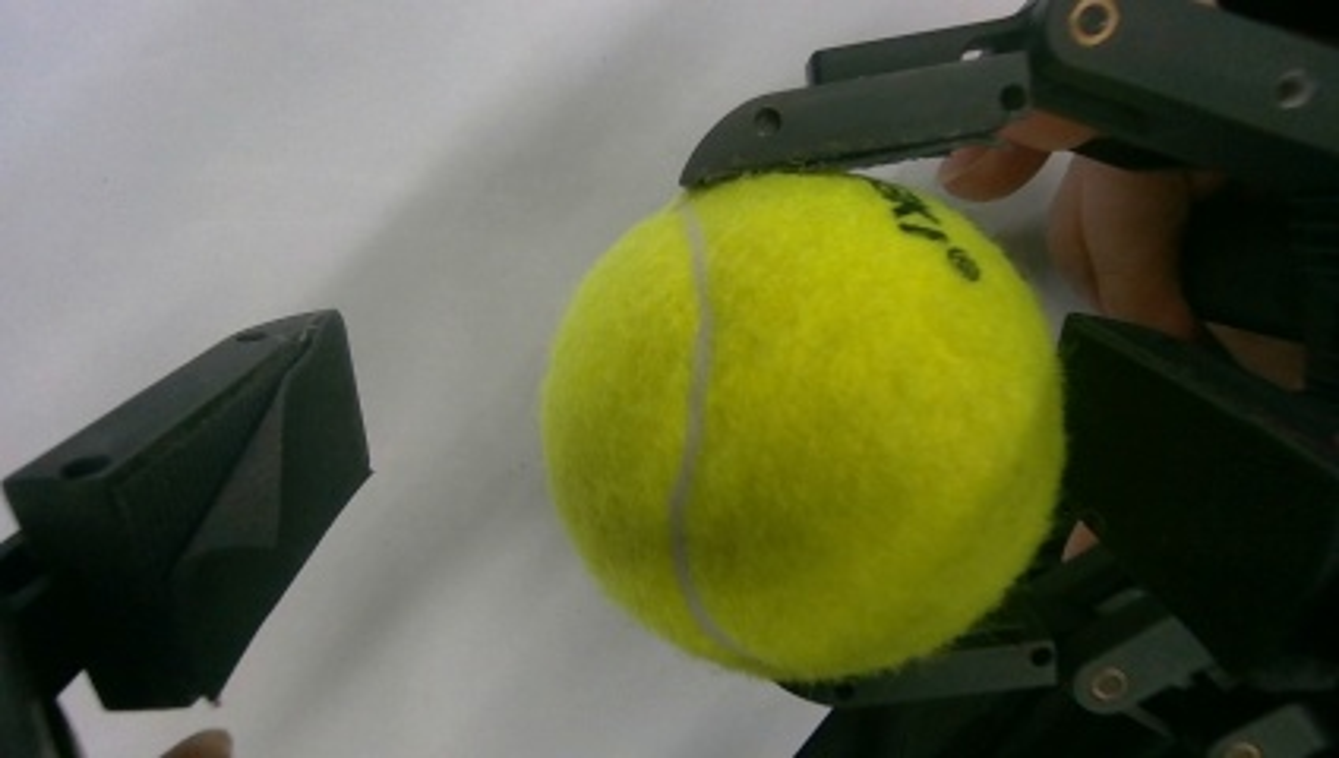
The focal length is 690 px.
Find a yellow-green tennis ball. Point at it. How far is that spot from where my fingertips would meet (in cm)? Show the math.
Where the fingertips would meet: pixel (700, 349), depth ~ 10.8 cm
Yellow-green tennis ball: pixel (835, 529), depth ~ 7.4 cm
Forward = object depth - fingertip depth = 7.4 - 10.8 = -3.4 cm
Right of the fingertips ~ 1.3 cm
Down from the fingertips ~ 2.1 cm
Distance = sqrt(forward**2 + right**2 + down**2) = sqrt((-3.4)**2 + 1.3**2 + 2.1**2) = 4.2 cm
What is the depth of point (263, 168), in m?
0.14
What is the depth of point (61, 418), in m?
0.14
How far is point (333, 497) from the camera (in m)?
0.08
